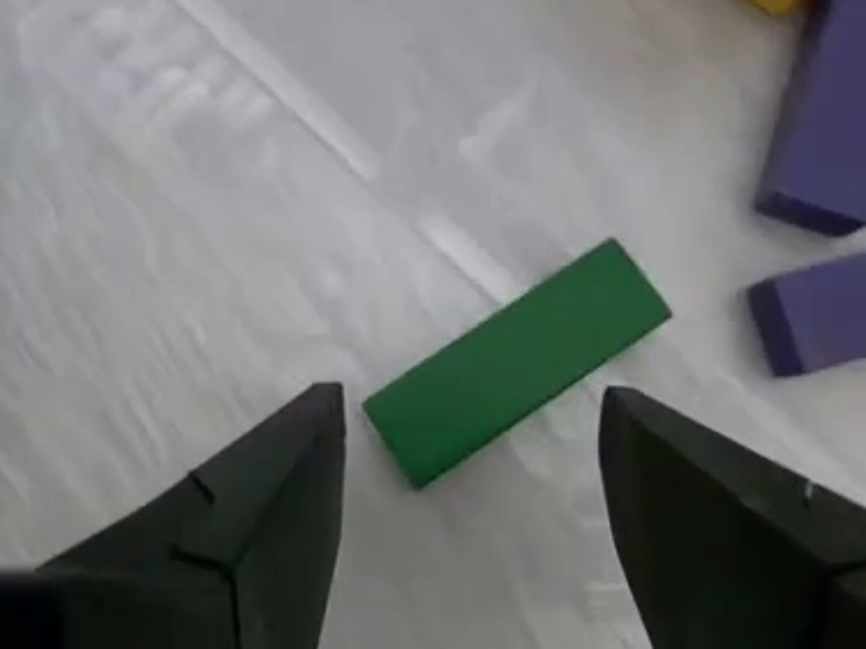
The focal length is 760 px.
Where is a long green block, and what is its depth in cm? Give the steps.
Position in the image: (520, 386)
Endpoints: (388, 448), (643, 272)
Apparent size = √((643 - 388)² + (448 - 272)²) = 310 px
True size ≈ 7.5 cm
Depth = focal length · true size / apparent size = 760 · 7.5 / 310 = 18.4 cm
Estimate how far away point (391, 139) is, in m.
0.21
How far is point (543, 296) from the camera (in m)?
0.18
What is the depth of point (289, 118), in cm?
21.3
